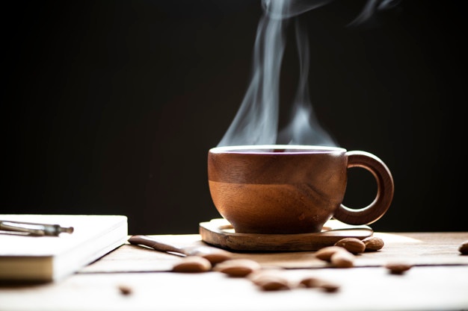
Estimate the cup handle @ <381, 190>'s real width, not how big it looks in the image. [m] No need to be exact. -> Around 0.03 meters, I'd say.
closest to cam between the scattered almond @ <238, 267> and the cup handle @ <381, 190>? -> the scattered almond
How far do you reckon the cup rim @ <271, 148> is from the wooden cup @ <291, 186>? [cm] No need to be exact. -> Somewhere around 8 centimeters.
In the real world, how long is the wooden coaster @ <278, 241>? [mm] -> 106 millimeters end to end.
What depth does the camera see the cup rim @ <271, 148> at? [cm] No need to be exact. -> 64 centimeters from the camera.
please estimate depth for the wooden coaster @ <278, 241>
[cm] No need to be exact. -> It's roughly 57 centimeters from the lens.
